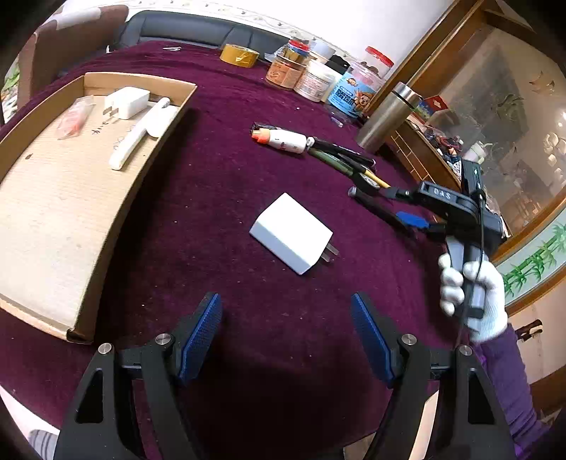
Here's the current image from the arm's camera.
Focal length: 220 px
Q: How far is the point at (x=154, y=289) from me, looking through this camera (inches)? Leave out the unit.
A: 5
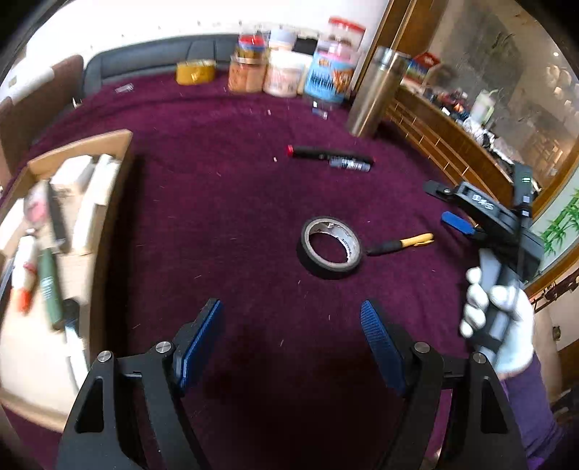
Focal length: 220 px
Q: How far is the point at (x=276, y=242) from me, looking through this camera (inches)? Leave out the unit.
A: 8
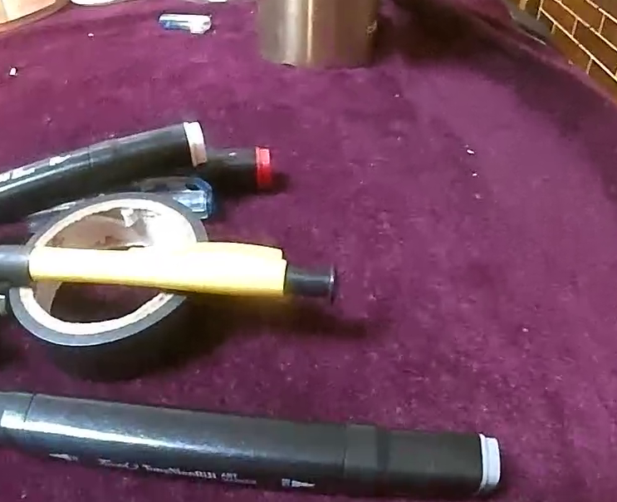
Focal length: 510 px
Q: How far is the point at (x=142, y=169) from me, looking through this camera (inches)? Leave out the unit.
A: 6
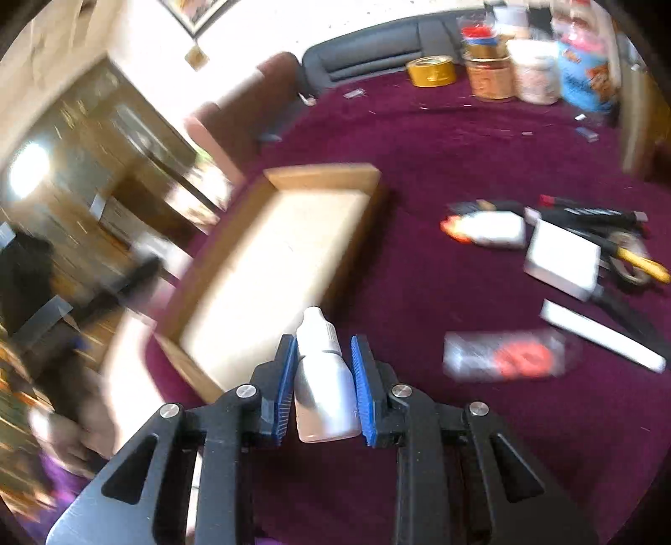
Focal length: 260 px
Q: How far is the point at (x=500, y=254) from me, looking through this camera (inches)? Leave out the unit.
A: 7
